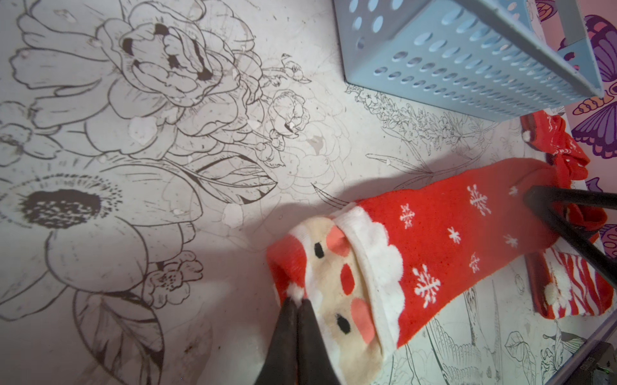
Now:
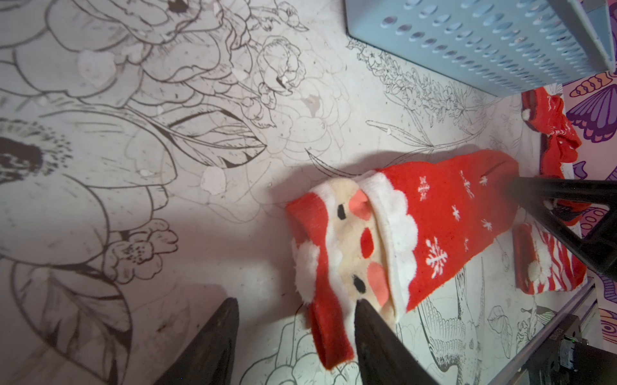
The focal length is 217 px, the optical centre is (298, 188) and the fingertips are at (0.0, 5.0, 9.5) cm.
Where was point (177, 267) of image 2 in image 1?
[202, 293]
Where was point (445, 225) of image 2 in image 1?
[438, 250]
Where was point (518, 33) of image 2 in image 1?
[500, 72]
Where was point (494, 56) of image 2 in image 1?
[482, 90]
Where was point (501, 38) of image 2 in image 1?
[484, 76]
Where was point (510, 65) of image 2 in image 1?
[499, 96]
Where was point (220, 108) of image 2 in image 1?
[238, 153]
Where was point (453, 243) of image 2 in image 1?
[450, 268]
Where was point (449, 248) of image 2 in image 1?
[443, 274]
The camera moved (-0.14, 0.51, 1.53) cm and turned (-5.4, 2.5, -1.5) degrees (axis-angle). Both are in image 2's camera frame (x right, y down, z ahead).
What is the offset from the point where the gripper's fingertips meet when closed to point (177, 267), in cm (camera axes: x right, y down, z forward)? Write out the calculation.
In image 1: (202, 293)
Lens distortion: small
With the camera's turn undone = (202, 293) rotated by (5.4, -2.5, 1.5) degrees = (192, 268)
Disparity in x = 192 - 177 = 15 px
Pixels from centre = 192 - 298 = -106 px
Depth = (focal length * move right - pixels from centre * move ahead) / disparity = (217 * (-0.14) - (-106) * 1.53) / 15 = (-30.38 - (-162.18)) / 15 = 131.8 / 15 = 8.8 cm
Right of the camera: about -4.9 cm
Down from the camera: about 3.0 cm
From the fingertips = (right, down, depth) - fingertips = (-4.9, 3.0, 8.8) - (0.0, 5.0, 9.5) = (-4.9, -2.0, -0.7) cm
If I closed now, would that point be between the fingertips? no
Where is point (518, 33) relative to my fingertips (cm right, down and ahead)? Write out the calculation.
In image 1: (500, 72)
Lens distortion: small
With the camera's turn undone = (500, 72) rotated by (5.4, -2.5, 1.5) degrees = (497, 55)
Disparity in y = 55 - 33 = 22 px
Pixels from centre = 55 - 188 = -133 px
Depth = (focal length * move down - pixels from centre * move ahead) / disparity = (217 * 0.51 - (-133) * 1.53) / 22 = (110.67 - (-203.49)) / 22 = 314.16 / 22 = 14.3 cm
Right of the camera: about 14.6 cm
Down from the camera: about -9.6 cm
From the fingertips = (right, down, depth) - fingertips = (14.6, -9.6, 14.3) - (0.0, 5.0, 9.5) = (14.6, -14.6, 4.8) cm
If I closed now, would that point be between the fingertips? no
